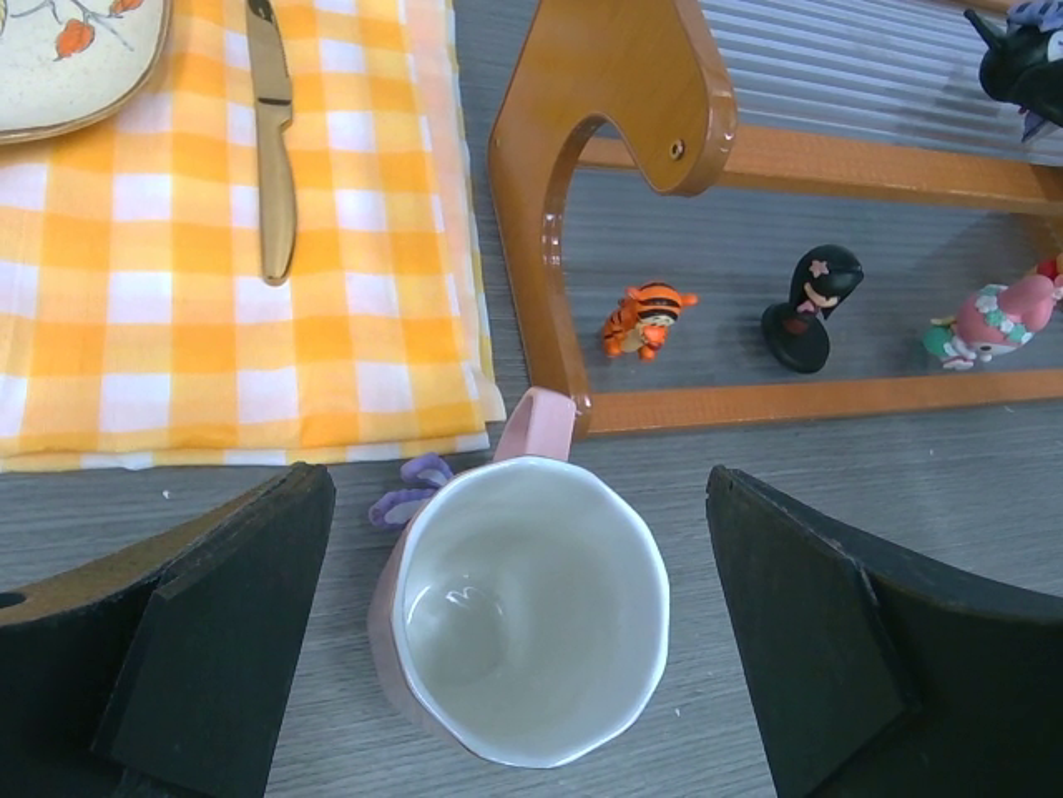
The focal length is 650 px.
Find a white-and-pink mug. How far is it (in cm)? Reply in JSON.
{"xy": [519, 614], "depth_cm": 27.2}
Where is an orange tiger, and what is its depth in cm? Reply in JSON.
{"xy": [636, 328], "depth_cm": 31.4}
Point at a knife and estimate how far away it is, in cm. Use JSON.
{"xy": [271, 78], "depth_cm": 35.0}
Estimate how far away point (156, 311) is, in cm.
28.1
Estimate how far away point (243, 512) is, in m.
0.11
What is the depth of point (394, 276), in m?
0.33
